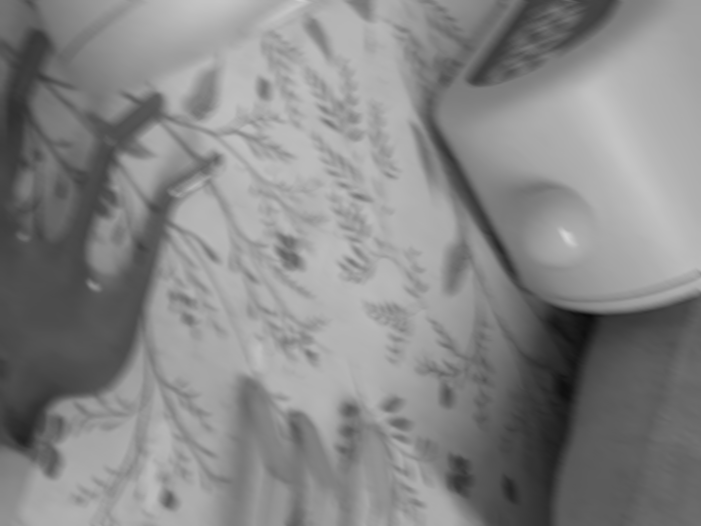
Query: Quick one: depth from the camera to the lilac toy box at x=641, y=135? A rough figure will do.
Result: The scene depth at the lilac toy box at x=641, y=135 is 31 centimetres.
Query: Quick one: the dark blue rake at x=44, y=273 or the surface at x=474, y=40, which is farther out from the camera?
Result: Between the surface at x=474, y=40 and the dark blue rake at x=44, y=273, the greater distance from the camera belongs to the surface at x=474, y=40.
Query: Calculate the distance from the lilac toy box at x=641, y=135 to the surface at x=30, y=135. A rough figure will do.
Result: The distance from the lilac toy box at x=641, y=135 to the surface at x=30, y=135 is 23 centimetres.
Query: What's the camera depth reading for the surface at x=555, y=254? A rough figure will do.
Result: Along the camera's viewing axis, the surface at x=555, y=254 is 32 centimetres out.
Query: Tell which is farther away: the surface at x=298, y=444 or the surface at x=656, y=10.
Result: Of the two, the surface at x=298, y=444 and the surface at x=656, y=10, the farther is the surface at x=656, y=10.
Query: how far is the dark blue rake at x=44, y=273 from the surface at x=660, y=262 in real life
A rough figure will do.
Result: The real-world distance between the surface at x=660, y=262 and the dark blue rake at x=44, y=273 is approximately 25 centimetres.
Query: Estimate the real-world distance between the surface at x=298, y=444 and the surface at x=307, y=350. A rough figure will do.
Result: The straight-line distance between the surface at x=298, y=444 and the surface at x=307, y=350 is 3 centimetres.
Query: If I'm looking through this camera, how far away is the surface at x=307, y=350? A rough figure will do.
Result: In this image, the depth of the surface at x=307, y=350 is roughly 27 centimetres.
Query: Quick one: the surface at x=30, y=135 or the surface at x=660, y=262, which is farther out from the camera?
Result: For the surface at x=660, y=262 versus the surface at x=30, y=135, the deeper object is the surface at x=660, y=262.
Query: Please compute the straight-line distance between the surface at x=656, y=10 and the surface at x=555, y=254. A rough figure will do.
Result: Going straight from the surface at x=656, y=10 to the surface at x=555, y=254 covers 10 centimetres.
